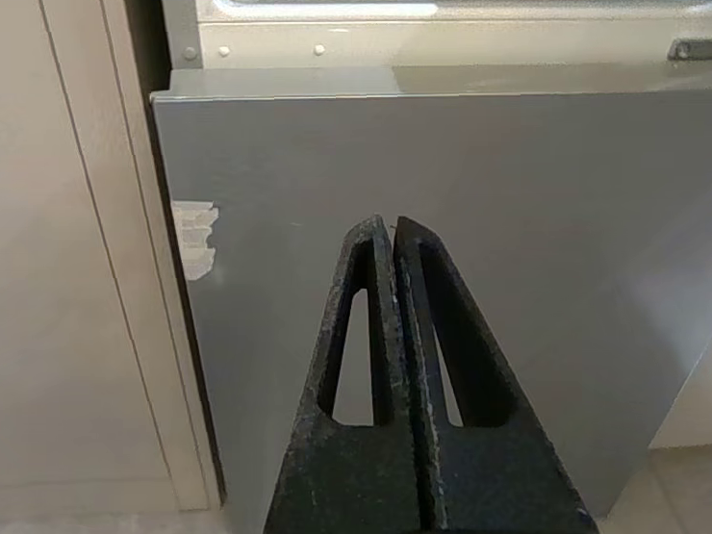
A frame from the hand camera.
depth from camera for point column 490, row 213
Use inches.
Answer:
22.8 in
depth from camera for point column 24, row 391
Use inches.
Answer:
30.7 in
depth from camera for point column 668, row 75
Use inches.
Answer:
21.0 in
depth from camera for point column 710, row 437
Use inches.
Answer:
40.7 in
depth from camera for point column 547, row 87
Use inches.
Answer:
20.3 in
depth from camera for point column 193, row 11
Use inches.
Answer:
19.4 in
